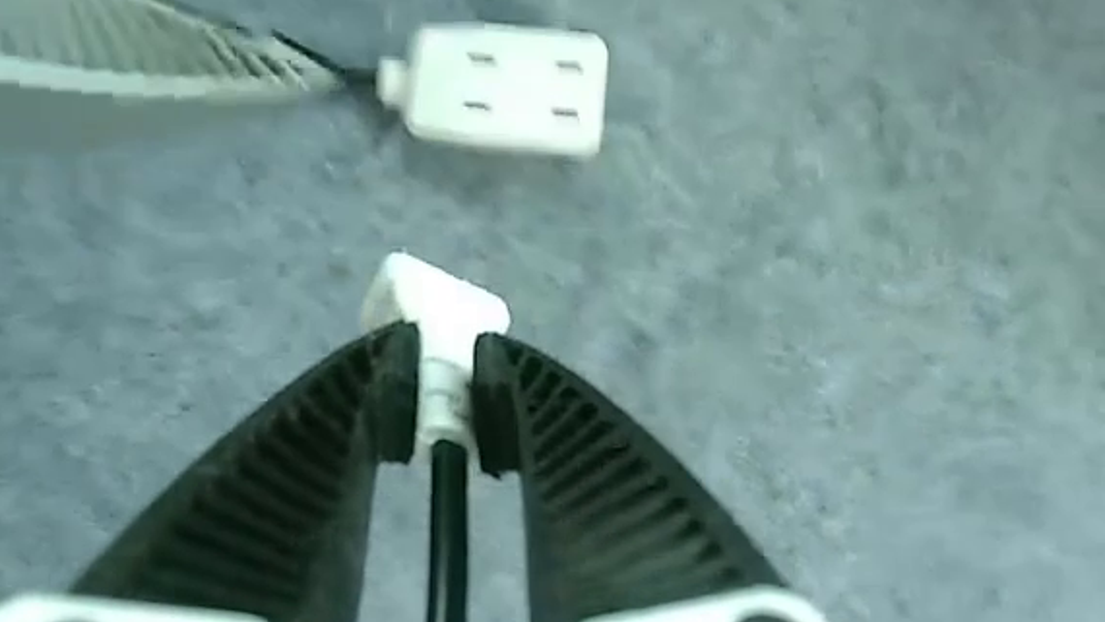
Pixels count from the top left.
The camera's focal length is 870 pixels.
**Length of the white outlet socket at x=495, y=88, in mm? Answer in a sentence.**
At its longest, the white outlet socket at x=495, y=88 measures roughly 57 mm.

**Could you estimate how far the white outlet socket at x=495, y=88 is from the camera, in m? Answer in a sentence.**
The depth of the white outlet socket at x=495, y=88 is 0.214 m.

